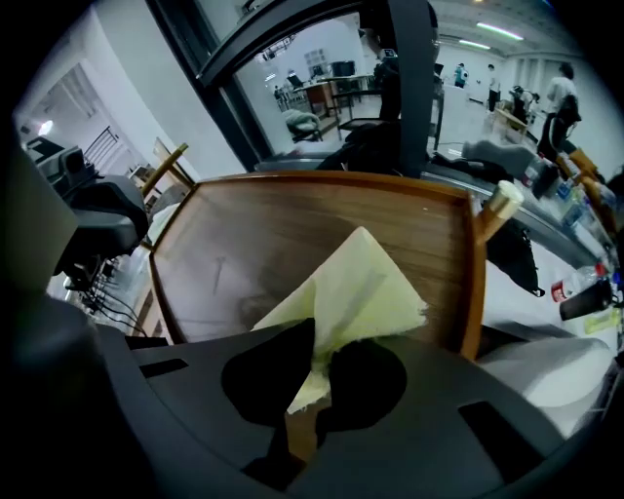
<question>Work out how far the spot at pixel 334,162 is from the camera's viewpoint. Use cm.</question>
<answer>44.0 centimeters</answer>
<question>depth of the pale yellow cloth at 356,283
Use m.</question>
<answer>0.106 meters</answer>
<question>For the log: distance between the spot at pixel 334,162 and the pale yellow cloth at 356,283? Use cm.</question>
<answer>45.3 centimeters</answer>
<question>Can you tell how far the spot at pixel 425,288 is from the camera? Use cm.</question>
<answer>9.4 centimeters</answer>
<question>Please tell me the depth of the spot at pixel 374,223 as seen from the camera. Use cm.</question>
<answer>13.3 centimeters</answer>
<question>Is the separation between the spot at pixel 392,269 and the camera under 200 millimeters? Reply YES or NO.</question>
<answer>YES</answer>
